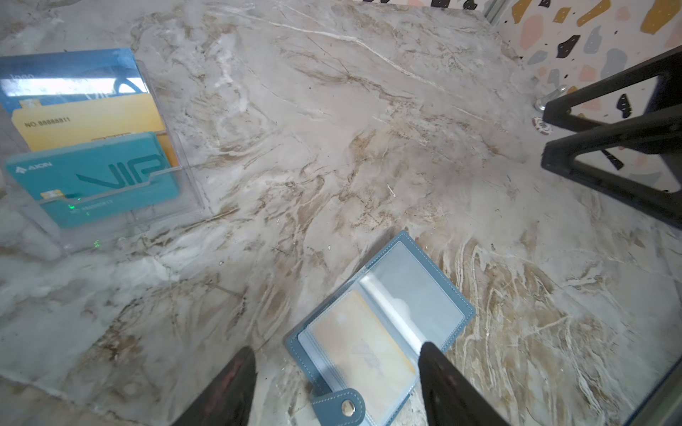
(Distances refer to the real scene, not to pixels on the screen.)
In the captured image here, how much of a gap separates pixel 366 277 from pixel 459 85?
39.8 centimetres

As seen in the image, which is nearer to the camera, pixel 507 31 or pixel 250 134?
pixel 250 134

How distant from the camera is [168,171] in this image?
198mm

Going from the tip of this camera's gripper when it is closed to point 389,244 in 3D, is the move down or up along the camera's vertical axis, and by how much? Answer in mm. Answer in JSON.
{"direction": "up", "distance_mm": 28}

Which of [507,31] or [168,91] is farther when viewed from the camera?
[507,31]

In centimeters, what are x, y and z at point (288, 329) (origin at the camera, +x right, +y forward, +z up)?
(-4.2, 20.6, -8.7)

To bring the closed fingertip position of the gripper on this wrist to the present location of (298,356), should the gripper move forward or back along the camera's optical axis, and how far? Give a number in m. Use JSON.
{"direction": "forward", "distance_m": 0.098}

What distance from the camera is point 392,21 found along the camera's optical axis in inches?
18.46

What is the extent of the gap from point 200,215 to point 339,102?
9.05 inches

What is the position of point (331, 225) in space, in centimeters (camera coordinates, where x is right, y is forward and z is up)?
(-0.5, 25.7, -0.5)

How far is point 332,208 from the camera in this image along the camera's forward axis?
0.870ft

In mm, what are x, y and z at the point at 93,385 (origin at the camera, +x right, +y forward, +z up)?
(-166, 163, -105)

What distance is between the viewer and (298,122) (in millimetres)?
303

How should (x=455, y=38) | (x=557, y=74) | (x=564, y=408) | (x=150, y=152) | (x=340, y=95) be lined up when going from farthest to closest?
1. (x=557, y=74)
2. (x=455, y=38)
3. (x=340, y=95)
4. (x=564, y=408)
5. (x=150, y=152)

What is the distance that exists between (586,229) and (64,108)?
0.607 meters

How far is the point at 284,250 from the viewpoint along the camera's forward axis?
0.764 feet

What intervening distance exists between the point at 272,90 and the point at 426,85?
10.31 inches

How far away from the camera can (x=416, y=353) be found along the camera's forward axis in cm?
21.7

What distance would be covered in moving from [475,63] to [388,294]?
1.649ft

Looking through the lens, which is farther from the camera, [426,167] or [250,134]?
[426,167]

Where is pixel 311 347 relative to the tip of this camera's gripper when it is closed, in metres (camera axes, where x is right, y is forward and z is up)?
(-0.021, 0.102, -0.047)

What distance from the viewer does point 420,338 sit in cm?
22.1

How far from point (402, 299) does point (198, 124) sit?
0.278 meters

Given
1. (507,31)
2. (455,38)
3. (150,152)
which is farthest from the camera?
(507,31)

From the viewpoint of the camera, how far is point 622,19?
0.450 metres

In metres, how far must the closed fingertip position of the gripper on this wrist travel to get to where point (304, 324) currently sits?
0.122

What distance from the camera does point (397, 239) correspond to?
0.811ft
